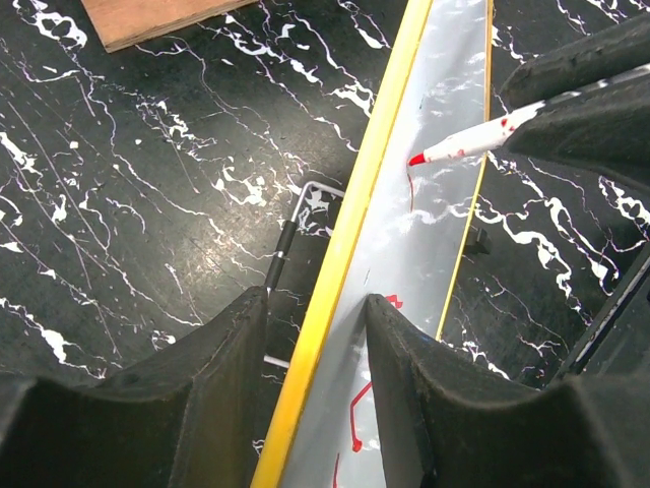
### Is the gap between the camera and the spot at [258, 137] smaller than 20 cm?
No

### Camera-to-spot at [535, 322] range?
40.9 cm

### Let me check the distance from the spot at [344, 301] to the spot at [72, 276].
29.2 cm

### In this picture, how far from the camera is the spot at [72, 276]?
33.5 cm

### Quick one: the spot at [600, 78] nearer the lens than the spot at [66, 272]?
Yes

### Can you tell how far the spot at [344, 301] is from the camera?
12.2 cm

